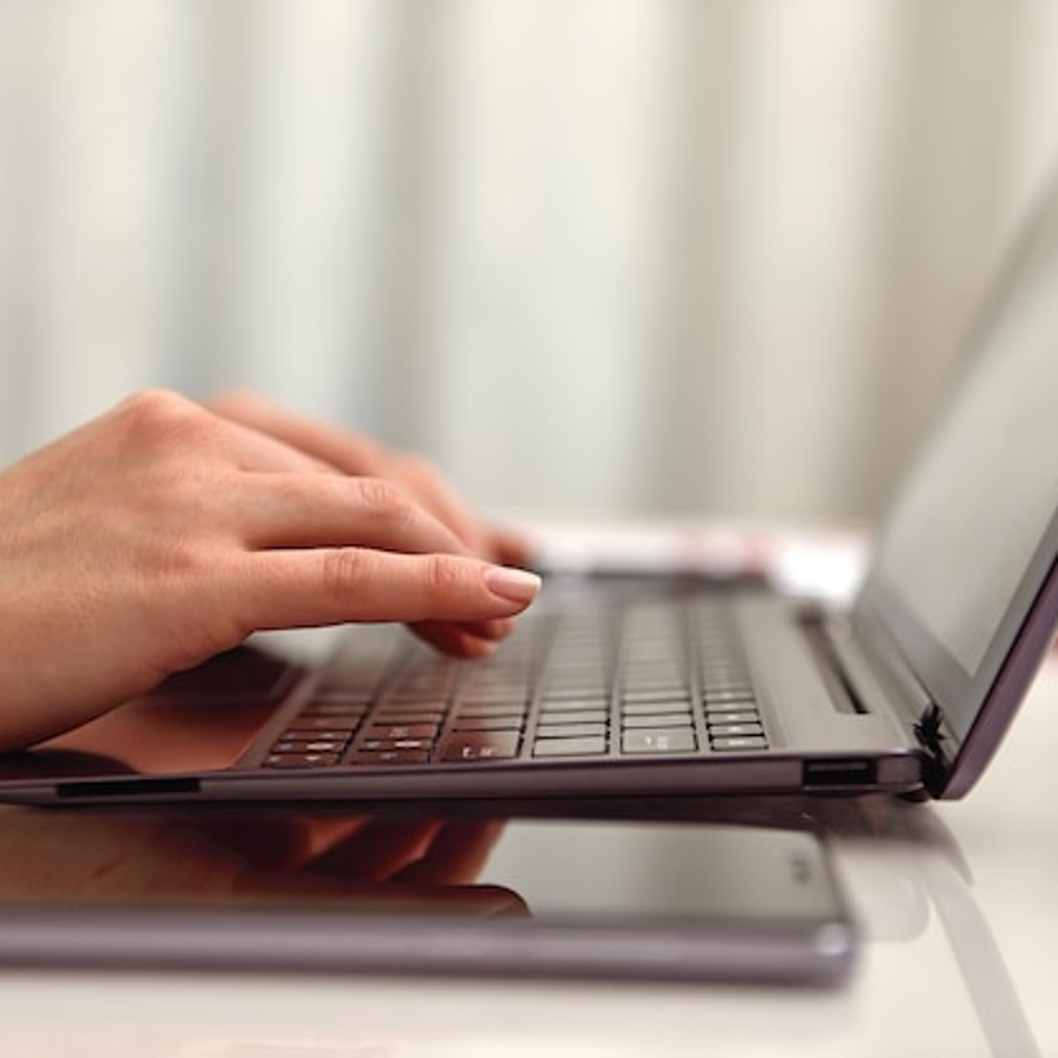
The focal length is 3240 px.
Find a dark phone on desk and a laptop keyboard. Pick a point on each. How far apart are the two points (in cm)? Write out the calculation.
Dark phone on desk: pixel (348, 894), depth ~ 48.9 cm
Laptop keyboard: pixel (540, 694), depth ~ 63.3 cm
Gap across the image ~ 3.7 cm
Depth gap = 63.3 - 48.9 = 14.4 cm
Straight-line distance = sqrt(gap across the image**2 + depth gap**2) = sqrt(3.7**2 + 14.4**2) = 14.9 cm
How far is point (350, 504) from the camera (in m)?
0.611
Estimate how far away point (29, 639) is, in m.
0.582
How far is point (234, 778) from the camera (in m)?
0.558
